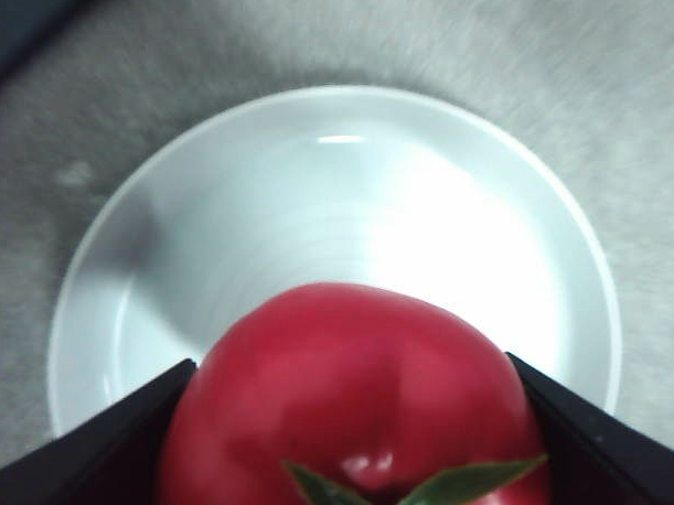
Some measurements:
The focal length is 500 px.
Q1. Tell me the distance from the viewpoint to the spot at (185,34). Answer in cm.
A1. 16.5 centimetres or so.

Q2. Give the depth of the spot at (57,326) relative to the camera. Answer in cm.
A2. Close to 15.7 centimetres.

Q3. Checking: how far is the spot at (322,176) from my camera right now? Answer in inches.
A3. Depth: 6.7 inches.

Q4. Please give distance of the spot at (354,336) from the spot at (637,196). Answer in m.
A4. Roughly 0.157 metres in a straight line.

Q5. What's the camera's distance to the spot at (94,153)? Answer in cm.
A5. Estimated at 16.7 centimetres.

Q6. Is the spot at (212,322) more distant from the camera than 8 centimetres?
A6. yes

